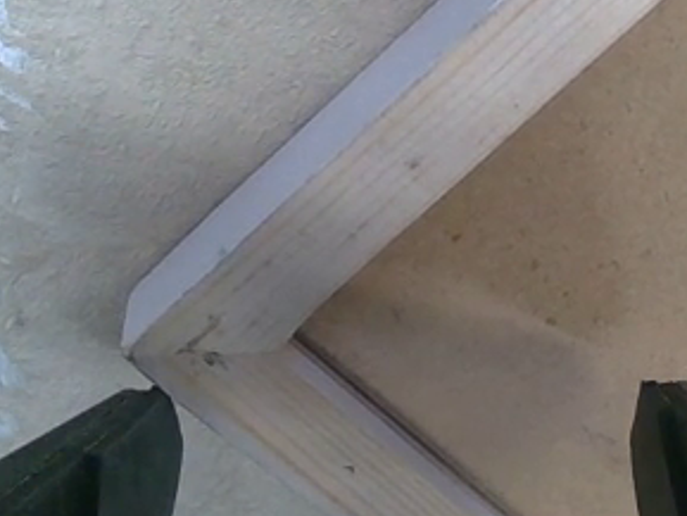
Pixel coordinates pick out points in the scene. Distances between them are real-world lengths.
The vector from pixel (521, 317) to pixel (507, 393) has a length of 1.3 centimetres.
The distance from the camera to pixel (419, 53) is 13.6 centimetres.
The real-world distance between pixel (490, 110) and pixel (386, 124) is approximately 1.4 centimetres.
